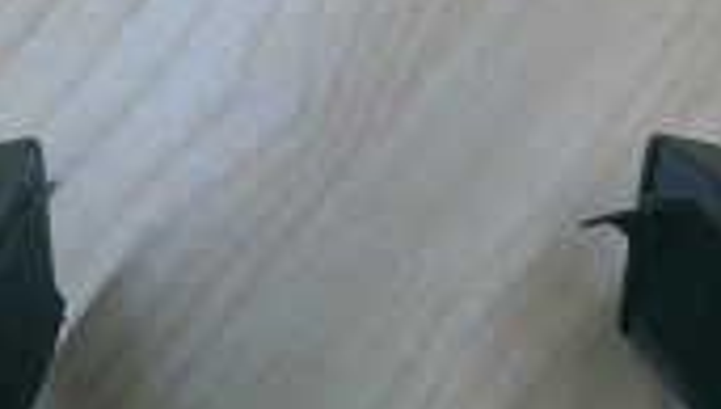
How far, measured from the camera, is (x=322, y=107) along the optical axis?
0.392ft

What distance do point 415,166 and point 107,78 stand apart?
0.139 feet

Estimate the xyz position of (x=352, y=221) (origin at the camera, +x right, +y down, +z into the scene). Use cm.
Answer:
(-0.1, 0.2, 11.4)

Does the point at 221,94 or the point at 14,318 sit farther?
the point at 221,94

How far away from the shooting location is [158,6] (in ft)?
0.41

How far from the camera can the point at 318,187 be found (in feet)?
0.38

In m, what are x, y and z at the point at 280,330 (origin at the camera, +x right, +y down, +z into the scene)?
(-0.010, 0.015, 0.108)

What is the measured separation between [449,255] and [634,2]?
45 millimetres

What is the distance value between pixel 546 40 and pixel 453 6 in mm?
13

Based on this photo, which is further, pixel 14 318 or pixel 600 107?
pixel 600 107

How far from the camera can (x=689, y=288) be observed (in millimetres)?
87

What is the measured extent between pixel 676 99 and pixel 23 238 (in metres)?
0.08

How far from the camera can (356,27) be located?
12.4 centimetres

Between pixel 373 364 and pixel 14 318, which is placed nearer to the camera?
pixel 14 318

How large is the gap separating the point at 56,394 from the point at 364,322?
0.04 meters

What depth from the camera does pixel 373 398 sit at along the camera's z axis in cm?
10.6

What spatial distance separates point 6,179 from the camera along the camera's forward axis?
8.3 centimetres

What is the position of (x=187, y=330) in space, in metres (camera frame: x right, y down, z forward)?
(-0.021, 0.015, 0.108)

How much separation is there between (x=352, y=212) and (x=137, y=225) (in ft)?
0.09

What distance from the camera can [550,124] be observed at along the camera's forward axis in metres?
0.12

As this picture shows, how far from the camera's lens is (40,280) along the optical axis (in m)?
0.09
